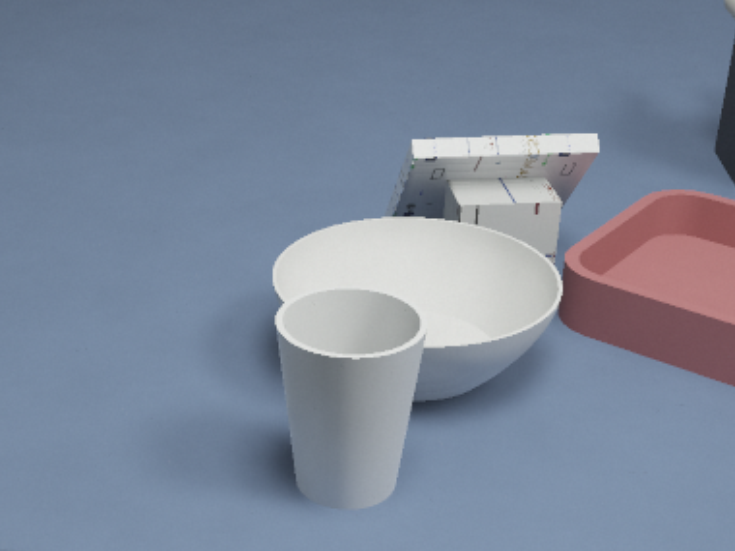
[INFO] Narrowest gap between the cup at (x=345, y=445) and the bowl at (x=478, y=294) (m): 0.016 m
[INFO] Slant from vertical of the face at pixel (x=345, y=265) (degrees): 31°
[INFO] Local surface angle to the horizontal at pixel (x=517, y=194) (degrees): 1°
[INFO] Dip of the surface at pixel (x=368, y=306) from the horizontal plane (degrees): 83°
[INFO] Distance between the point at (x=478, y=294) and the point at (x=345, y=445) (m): 0.201 m
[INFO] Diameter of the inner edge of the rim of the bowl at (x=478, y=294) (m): 0.147 m
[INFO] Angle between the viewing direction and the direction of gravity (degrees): 64°
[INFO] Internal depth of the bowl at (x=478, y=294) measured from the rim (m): 0.045 m
